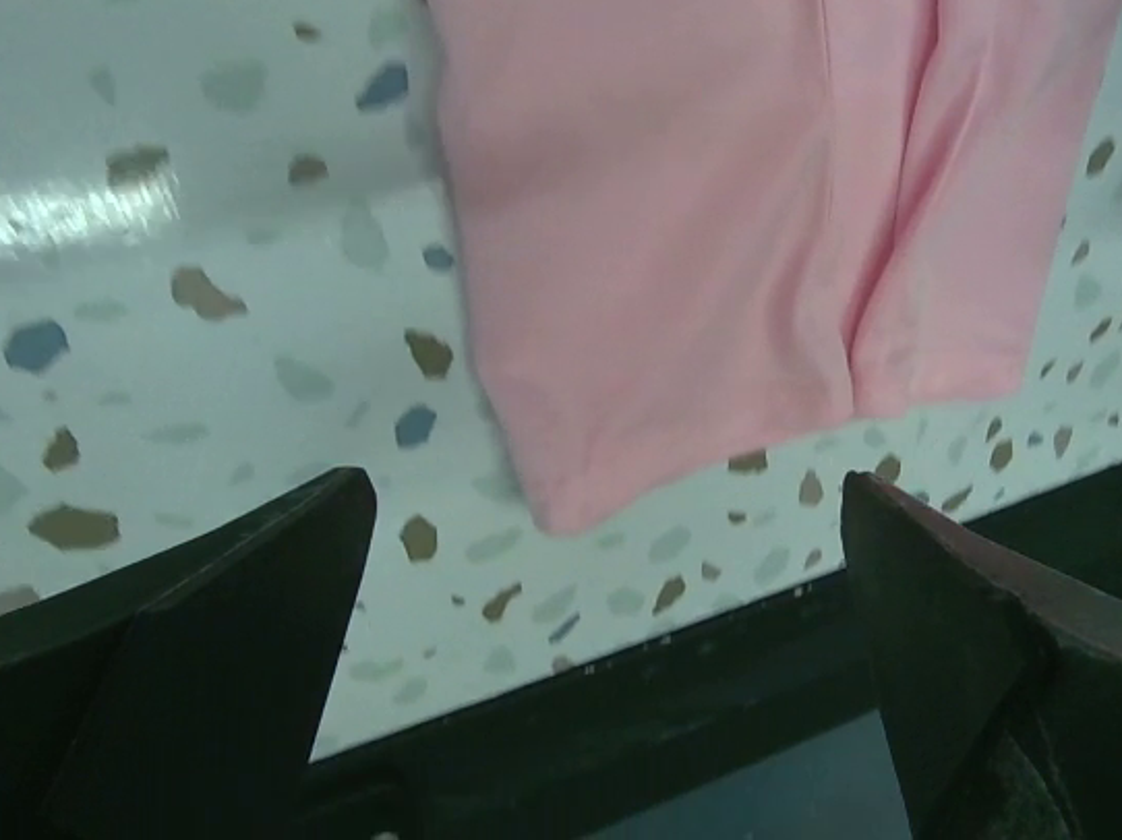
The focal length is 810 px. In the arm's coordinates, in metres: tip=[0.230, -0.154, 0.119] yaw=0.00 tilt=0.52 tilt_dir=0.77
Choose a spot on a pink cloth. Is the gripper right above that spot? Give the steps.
Pink cloth: pixel (771, 90)
Spot straight below the gripper: (473, 267)
Gap right in the picture ≈ 0.098 m
Gap up in the picture ≈ 0.045 m
Picture right, in the arm's axes = (cos(yaw), sin(yaw)) = (cos(0.00), sin(0.00)) = (1.000, 0.000)
Picture up, in the arm's axes = (-sin(yaw), cos(yaw)) = (0.000, 1.000)
Move = gap right · picture right + gap up · picture up = 0.098 · (1.000, 0.000) + 0.045 · (0.000, 1.000) = (0.098, 0.045) m
Target = tip + move = (0.230, -0.154) + (0.098, 0.045) = (0.328, -0.109) m
Distance to move = √(0.098² + 0.045²) = 0.108 m
Lined up (within 0.02 m)? 0.108 ≥ 0.02, so no
